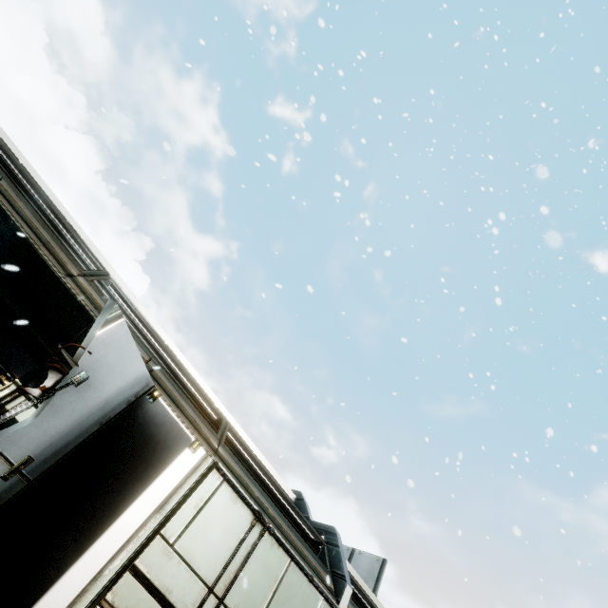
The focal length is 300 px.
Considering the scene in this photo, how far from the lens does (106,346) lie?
12.2 feet

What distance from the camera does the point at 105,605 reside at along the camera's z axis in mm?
3418

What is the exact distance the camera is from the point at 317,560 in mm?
5832

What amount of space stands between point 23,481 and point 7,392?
8664mm

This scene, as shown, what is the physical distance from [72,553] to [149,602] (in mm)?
1094

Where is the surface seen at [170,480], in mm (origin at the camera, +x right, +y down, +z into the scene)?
(-1897, 2504, 4320)

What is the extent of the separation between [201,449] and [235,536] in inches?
51.6

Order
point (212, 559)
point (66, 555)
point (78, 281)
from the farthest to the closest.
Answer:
point (78, 281), point (212, 559), point (66, 555)

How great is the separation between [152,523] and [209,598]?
4.07ft

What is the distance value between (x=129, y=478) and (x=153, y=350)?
279 cm

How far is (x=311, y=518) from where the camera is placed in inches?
304

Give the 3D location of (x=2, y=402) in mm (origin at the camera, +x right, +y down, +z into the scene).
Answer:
(-9247, 3015, 9320)

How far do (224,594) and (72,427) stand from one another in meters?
3.06

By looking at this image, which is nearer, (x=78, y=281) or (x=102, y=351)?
(x=102, y=351)

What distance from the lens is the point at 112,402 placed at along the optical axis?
13.1ft

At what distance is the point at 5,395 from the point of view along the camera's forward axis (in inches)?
370

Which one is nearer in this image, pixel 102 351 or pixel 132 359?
pixel 102 351

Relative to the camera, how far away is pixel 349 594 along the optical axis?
563 centimetres

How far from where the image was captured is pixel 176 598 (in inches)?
150

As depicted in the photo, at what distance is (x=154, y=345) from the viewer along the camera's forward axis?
617 centimetres

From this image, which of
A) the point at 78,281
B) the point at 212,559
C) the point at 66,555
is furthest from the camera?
the point at 78,281

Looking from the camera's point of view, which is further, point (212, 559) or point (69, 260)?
point (69, 260)

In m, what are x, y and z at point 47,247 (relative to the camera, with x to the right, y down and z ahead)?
(-3.84, -0.84, 4.54)
